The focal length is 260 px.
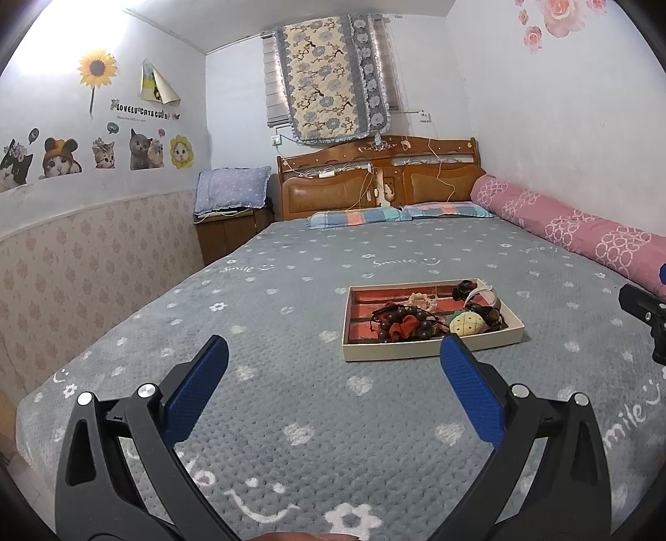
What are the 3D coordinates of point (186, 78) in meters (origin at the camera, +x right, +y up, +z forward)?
(-1.375, 1.756, 1.635)

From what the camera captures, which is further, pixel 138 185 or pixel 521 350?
pixel 138 185

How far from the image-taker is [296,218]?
2.10 m

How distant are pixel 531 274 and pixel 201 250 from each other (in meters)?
2.30

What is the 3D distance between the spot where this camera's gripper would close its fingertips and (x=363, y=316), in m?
0.42

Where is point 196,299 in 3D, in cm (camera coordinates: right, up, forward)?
(-41.8, -10.7, 70.5)

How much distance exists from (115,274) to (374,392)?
157.9 centimetres

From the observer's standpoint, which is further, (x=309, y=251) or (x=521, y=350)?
(x=309, y=251)

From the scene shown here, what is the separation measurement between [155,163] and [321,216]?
1343 millimetres

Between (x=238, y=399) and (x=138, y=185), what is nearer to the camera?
(x=238, y=399)

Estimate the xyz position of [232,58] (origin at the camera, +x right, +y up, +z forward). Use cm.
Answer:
(-103.5, 213.7, 185.8)

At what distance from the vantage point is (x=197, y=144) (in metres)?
1.98

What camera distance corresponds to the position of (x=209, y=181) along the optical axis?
200.0 centimetres

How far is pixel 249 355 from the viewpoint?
0.44m

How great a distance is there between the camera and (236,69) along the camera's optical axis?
6.244ft

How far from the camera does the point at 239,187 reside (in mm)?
1949

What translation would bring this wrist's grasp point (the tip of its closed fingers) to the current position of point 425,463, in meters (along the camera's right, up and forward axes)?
(0.101, -0.181, 0.073)

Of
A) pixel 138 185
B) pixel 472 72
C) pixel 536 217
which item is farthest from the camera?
pixel 472 72

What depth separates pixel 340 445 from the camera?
0.25 m

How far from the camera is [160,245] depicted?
155.8 cm

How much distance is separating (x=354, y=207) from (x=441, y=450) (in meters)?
1.91

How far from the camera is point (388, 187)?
78.34 inches

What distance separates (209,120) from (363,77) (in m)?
1.55

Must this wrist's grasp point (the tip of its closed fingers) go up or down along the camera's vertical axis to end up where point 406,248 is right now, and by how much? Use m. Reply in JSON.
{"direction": "up", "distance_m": 0.102}

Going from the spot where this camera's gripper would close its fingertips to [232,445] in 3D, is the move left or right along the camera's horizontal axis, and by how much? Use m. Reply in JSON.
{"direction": "left", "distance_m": 0.125}

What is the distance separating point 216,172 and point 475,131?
2.37 metres

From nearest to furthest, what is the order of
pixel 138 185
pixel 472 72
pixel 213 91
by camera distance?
1. pixel 138 185
2. pixel 472 72
3. pixel 213 91
